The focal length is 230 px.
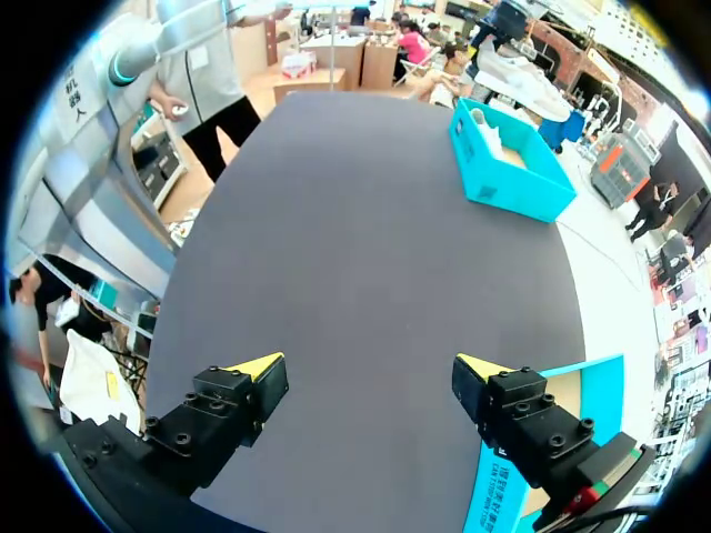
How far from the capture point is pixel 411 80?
274.4cm

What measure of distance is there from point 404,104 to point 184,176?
1990mm

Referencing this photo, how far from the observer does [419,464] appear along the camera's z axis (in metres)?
0.28

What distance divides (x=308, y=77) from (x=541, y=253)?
2.32 m

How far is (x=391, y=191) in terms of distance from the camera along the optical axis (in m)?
0.51

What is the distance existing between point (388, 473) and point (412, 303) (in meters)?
0.29

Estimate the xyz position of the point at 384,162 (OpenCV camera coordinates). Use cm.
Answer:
(3.6, -28.2, 55.2)

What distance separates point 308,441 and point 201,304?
0.31m

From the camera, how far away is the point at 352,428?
299 mm

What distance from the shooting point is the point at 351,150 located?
0.56 meters

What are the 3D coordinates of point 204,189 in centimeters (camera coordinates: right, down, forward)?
(-131.3, -66.3, 142.5)

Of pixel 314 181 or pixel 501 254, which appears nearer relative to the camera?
pixel 501 254

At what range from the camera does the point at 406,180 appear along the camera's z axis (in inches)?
20.80

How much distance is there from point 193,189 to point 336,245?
1822mm

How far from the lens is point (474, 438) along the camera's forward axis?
297 millimetres

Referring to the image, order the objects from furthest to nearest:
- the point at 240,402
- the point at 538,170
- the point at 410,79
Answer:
the point at 410,79 → the point at 538,170 → the point at 240,402

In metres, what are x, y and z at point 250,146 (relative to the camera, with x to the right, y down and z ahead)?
(-0.360, -0.380, 0.558)

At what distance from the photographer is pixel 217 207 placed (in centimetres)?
45.1

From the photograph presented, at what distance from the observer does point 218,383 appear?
63 millimetres

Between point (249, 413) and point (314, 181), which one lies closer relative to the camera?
point (249, 413)

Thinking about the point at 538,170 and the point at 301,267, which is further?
the point at 538,170

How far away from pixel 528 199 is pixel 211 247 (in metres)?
0.74

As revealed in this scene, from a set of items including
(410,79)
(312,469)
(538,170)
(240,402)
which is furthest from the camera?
(410,79)
